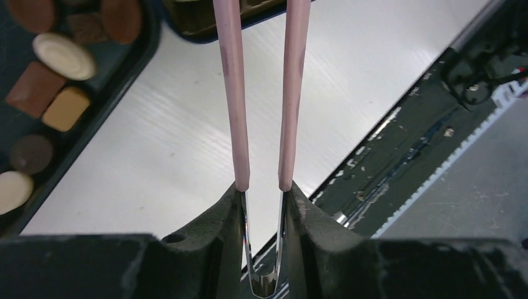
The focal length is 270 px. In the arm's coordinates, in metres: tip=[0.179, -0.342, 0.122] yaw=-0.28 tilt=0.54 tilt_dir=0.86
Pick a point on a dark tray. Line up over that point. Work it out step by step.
Dark tray: pixel (121, 59)
Where the gripper would land: (236, 125)
Offset right in the picture ≈ -0.086 m
Offset up in the picture ≈ 0.060 m
Picture right, in the arm's axes = (cos(yaw), sin(yaw)) = (cos(-0.28), sin(-0.28)) = (0.961, -0.276)
Picture up, in the arm's axes = (-sin(yaw), cos(yaw)) = (0.276, 0.961)
Move = offset right × picture right + offset up × picture up = -0.086 × (0.961, -0.276) + 0.060 × (0.276, 0.961) = (-0.066, 0.081) m
Target = tip + move = (0.179, -0.342) + (-0.066, 0.081) = (0.113, -0.261) m
Length of the move = √((-0.066)² + 0.081²) = 0.104 m
Lined up already (within 0.02 m)? 0.104 ≥ 0.02, so no
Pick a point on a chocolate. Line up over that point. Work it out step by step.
Chocolate: pixel (39, 84)
Where the gripper would land: (236, 125)
Offset right in the picture ≈ -0.137 m
Offset up in the picture ≈ 0.046 m
Picture right, in the arm's axes = (cos(yaw), sin(yaw)) = (cos(-0.28), sin(-0.28)) = (0.961, -0.276)
Picture up, in the arm's axes = (-sin(yaw), cos(yaw)) = (0.276, 0.961)
Move = offset right × picture right + offset up × picture up = -0.137 × (0.961, -0.276) + 0.046 × (0.276, 0.961) = (-0.119, 0.082) m
Target = tip + move = (0.179, -0.342) + (-0.119, 0.082) = (0.060, -0.260) m
Length of the move = √((-0.119)² + 0.082²) = 0.145 m
Lined up already (within 0.02 m)? 0.145 ≥ 0.02, so no
